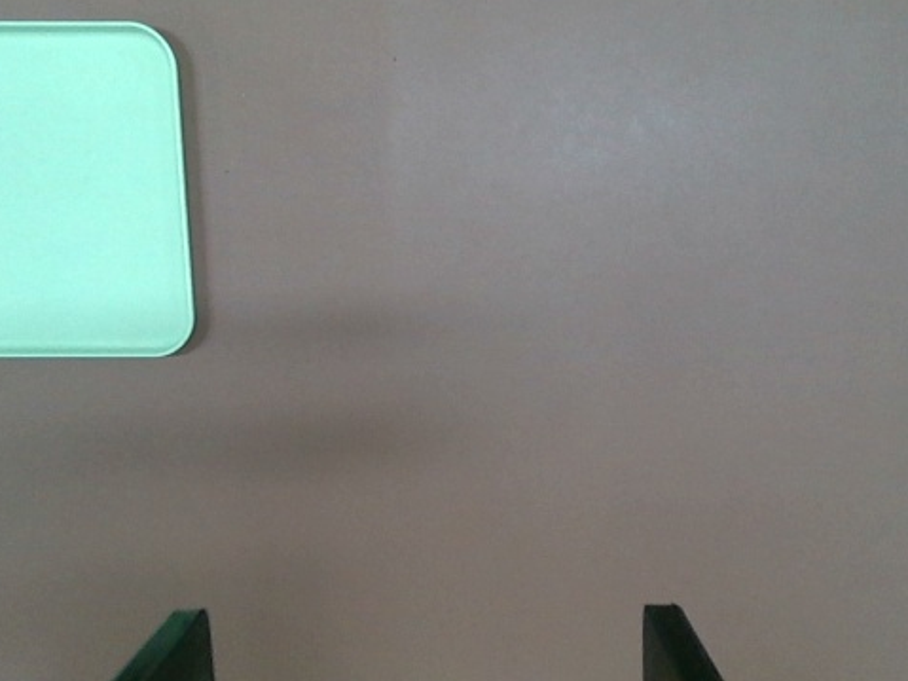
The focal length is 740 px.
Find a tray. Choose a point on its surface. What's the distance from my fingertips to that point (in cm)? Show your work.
Where the fingertips would meet: pixel (428, 617), depth ≈ 16.4 cm
Tray: pixel (27, 232), depth ≈ 60.2 cm
Ahead = object depth - fingertip depth = 60.2 - 16.4 = 43.8 cm
Right of the fingertips ≈ -36.1 cm
Down from the fingertips ≈ -15.7 cm
Total distance = sqrt(ahead^2 + right^2 + down^2) = sqrt(43.8^2 + (-36.1)^2 + (-15.7)^2) = 58.9 cm
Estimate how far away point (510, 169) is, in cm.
59.8
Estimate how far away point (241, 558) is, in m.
0.658
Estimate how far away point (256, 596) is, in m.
0.665
